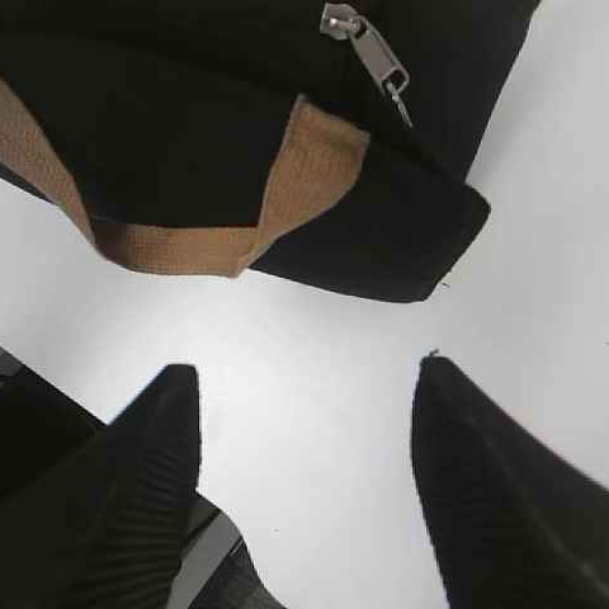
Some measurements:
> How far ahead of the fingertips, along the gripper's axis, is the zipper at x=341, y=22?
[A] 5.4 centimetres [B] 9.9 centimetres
[A]
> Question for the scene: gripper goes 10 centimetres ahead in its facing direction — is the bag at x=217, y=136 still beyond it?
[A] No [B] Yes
[A]
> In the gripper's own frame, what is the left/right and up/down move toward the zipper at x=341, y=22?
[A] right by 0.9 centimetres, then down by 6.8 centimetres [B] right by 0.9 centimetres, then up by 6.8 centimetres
[B]
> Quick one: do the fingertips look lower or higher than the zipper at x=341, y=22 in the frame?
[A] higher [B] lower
[B]
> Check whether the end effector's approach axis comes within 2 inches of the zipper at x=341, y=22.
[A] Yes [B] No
[B]
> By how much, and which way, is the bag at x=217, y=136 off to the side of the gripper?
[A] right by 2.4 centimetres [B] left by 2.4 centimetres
[B]
